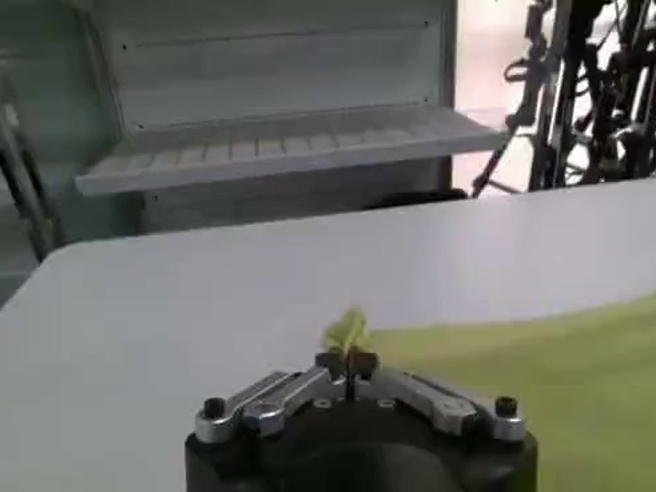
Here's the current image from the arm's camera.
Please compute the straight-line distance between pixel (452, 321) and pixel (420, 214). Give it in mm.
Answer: 180 millimeters
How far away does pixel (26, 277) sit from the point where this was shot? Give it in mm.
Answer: 1236 millimeters
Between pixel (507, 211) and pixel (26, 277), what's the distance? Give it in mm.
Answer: 1315 millimeters
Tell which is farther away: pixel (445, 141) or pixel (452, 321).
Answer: Pixel (445, 141)
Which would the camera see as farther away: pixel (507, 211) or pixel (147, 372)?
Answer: Pixel (507, 211)
